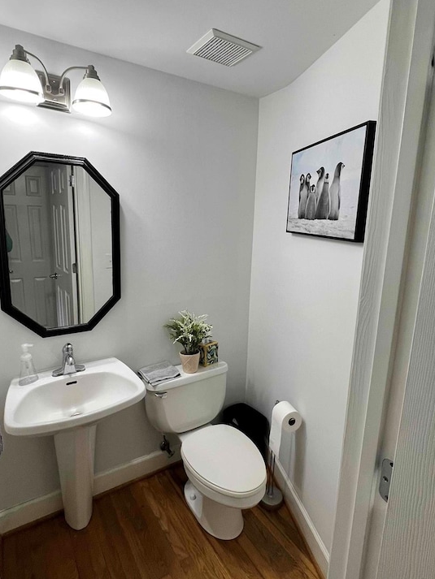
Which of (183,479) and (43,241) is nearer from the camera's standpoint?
(43,241)

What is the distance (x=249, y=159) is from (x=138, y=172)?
0.73m

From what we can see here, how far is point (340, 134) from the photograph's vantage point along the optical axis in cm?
135

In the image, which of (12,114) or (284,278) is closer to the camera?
(12,114)

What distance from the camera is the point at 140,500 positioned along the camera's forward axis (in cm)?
191

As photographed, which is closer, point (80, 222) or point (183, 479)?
point (80, 222)

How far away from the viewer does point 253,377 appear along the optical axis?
7.53ft

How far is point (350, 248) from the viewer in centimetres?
136

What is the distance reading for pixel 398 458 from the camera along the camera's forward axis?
0.51 metres

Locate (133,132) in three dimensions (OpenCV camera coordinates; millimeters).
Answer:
(-433, -812, 1657)

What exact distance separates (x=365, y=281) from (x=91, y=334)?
1.48 m

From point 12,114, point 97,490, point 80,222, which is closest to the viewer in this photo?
point 12,114

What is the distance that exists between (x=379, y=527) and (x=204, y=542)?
1.38 m

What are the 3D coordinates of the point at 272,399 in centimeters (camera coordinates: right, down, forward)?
(34, 69, 207)

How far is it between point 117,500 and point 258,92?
251 cm

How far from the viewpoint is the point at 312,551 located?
1.64 metres

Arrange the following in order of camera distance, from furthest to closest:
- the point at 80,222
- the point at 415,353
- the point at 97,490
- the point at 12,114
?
1. the point at 97,490
2. the point at 80,222
3. the point at 12,114
4. the point at 415,353

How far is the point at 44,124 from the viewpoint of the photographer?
1.43 metres

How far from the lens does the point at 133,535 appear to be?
1.70 m

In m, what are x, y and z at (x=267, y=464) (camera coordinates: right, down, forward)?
(0.32, 1.12, 2.15)

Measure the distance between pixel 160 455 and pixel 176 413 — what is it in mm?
456

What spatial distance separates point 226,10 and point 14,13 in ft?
2.69

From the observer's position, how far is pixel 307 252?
5.44ft
